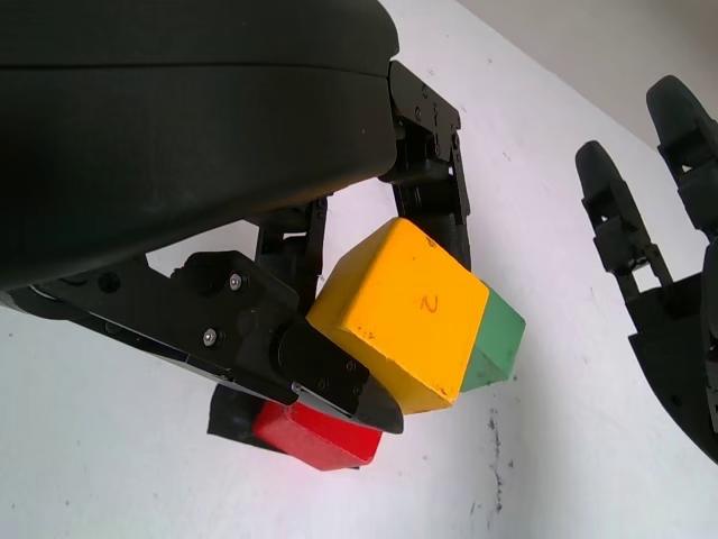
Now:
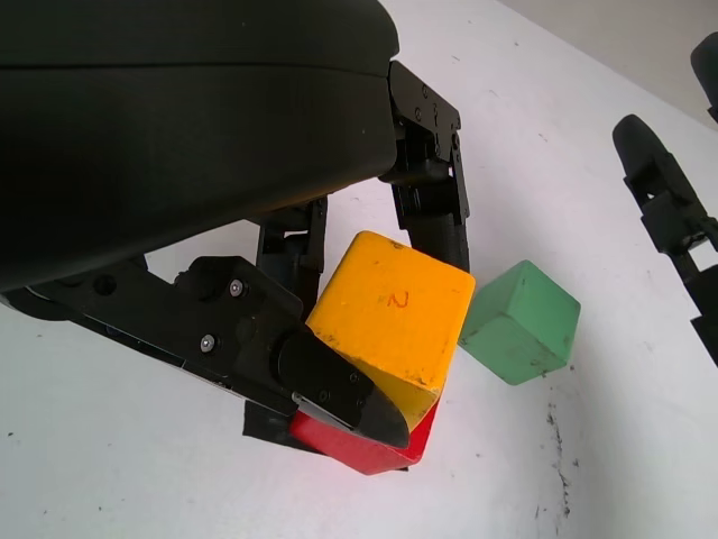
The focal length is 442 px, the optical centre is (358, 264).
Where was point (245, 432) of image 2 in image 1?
[209, 431]
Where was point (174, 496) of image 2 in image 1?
[139, 491]
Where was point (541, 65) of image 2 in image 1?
[511, 85]
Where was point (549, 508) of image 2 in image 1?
[483, 504]
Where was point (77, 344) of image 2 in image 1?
[49, 343]
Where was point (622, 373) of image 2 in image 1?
[559, 383]
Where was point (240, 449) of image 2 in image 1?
[204, 447]
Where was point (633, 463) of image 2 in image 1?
[561, 464]
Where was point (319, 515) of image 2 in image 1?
[275, 509]
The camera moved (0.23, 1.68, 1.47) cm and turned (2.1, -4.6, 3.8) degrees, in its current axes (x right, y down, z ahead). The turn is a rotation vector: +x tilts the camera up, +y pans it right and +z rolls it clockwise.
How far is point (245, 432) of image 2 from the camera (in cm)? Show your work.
Same point in image 1: (209, 431)
Lens distortion: small
Corrected for the turn = (209, 431) rotated by (-2.1, 4.6, -3.8) degrees = (257, 454)
Parallax in y = 454 − 432 = 22 px
Pixels from centre = 454 − 264 = 190 px
Depth = (focal length × move down − pixels from centre × move ahead) / parallax = (442 × 1.68 − 190 × 1.47) / 22 = (742.56 − 279.3) / 22 = 463.26 / 22 = 21.1 cm
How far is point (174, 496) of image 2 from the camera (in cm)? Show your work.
Same point in image 1: (139, 491)
Lens distortion: small
Corrected for the turn = (139, 491) rotated by (-2.1, 4.6, -3.8) degrees = (193, 516)
Parallax in y = 516 − 496 = 20 px
Pixels from centre = 516 − 264 = 252 px
Depth = (focal length × move down − pixels from centre × move ahead) / parallax = (442 × 1.68 − 252 × 1.47) / 20 = (742.56 − 370.44) / 20 = 372.12 / 20 = 18.6 cm
